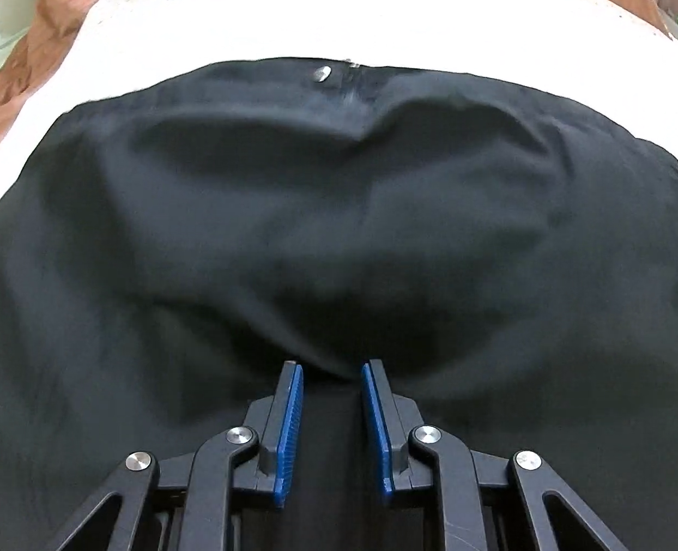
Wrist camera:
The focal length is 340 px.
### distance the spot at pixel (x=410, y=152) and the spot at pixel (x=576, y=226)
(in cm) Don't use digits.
Nine centimetres

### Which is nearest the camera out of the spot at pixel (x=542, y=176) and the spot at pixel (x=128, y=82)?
The spot at pixel (x=542, y=176)

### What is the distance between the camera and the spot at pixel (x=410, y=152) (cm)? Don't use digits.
Sixteen centimetres

